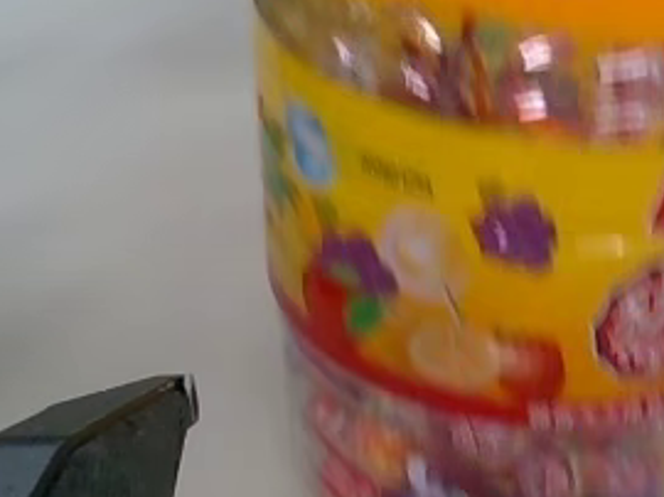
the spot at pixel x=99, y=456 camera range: 8.1 cm
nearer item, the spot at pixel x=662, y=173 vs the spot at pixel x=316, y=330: the spot at pixel x=662, y=173
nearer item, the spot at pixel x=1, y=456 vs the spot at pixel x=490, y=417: the spot at pixel x=1, y=456
